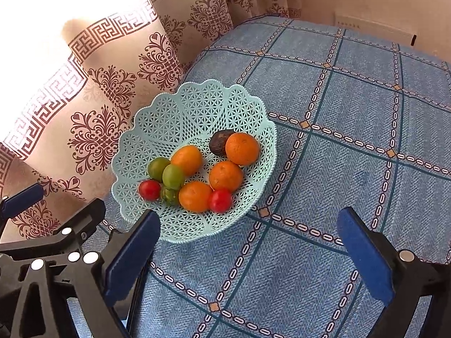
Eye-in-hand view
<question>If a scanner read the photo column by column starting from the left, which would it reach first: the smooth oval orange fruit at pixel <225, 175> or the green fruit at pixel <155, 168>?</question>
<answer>the green fruit</answer>
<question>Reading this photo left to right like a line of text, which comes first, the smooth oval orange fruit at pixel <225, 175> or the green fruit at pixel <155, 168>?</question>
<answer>the green fruit</answer>
